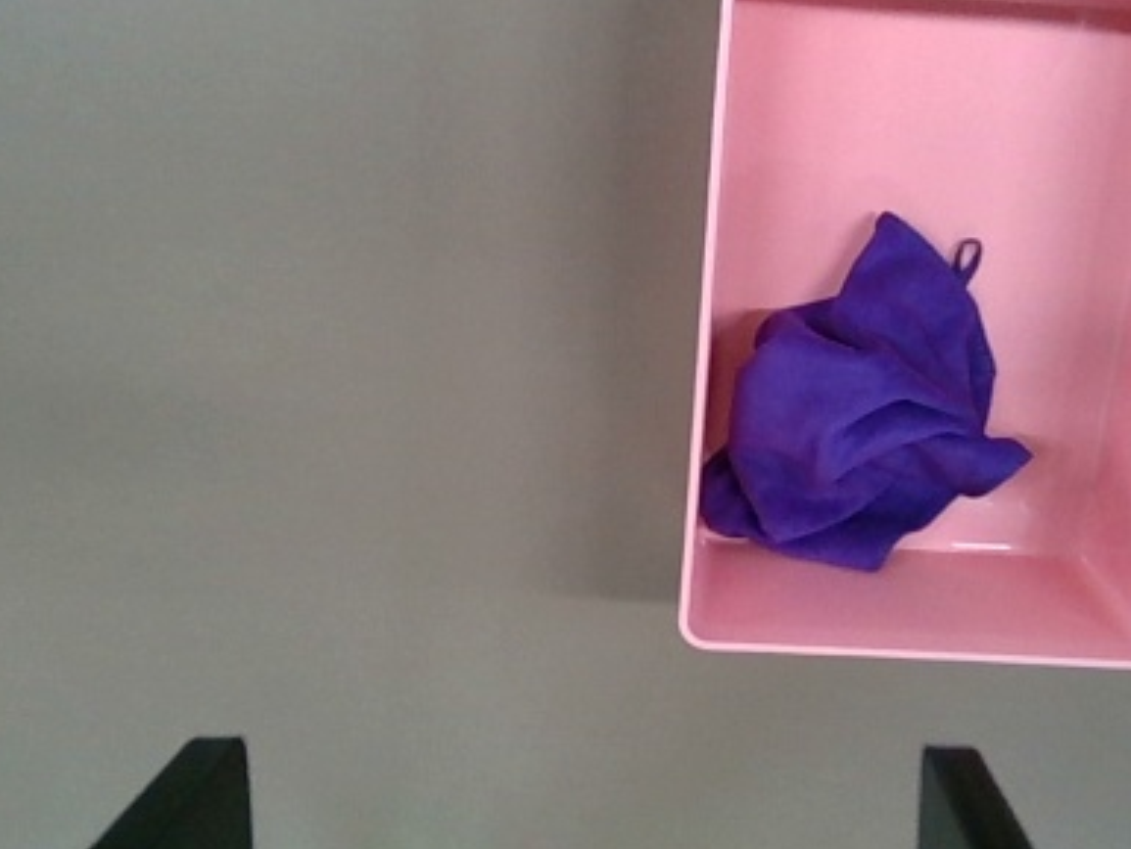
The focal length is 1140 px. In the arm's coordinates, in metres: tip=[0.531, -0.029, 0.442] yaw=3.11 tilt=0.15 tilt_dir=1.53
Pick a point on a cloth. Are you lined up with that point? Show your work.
Cloth: pixel (862, 386)
Where the gripper would land: (642, 243)
Offset right in the image ≈ 0.107 m
Offset up in the image ≈ -0.062 m
Image right, in the arm's axes = (cos(yaw), sin(yaw)) = (cos(3.11), sin(3.11)) = (-1.000, 0.032)
Image up, in the arm's axes = (-sin(yaw), cos(yaw)) = (-0.032, -1.000)
Move = offset right × image right + offset up × image up = 0.107 × (-1.000, 0.032) + (-0.062) × (-0.032, -1.000) = (-0.105, 0.065) m
Target = tip + move = (0.531, -0.029) + (-0.105, 0.065) = (0.426, 0.036) m
Length of the move = √((-0.105)² + 0.065²) = 0.123 m
Lined up (within 0.02 m)? 0.123 ≥ 0.02, so no
